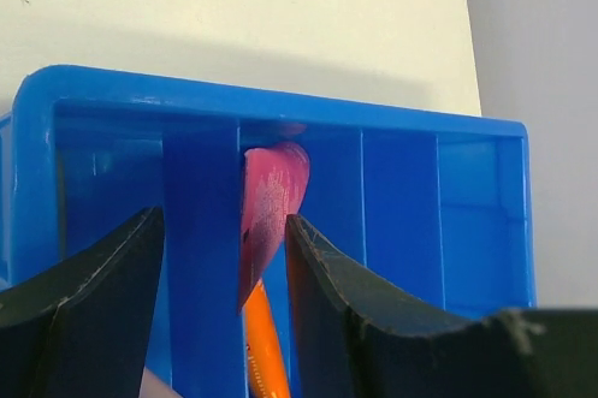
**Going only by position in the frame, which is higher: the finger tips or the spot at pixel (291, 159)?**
the spot at pixel (291, 159)

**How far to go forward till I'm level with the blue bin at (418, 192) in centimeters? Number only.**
10.2

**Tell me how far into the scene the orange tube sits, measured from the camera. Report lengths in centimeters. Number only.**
23.3

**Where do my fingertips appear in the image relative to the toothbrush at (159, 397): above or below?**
above

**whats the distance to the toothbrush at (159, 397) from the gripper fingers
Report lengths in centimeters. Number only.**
8.4

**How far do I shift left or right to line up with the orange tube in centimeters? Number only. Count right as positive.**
2.0

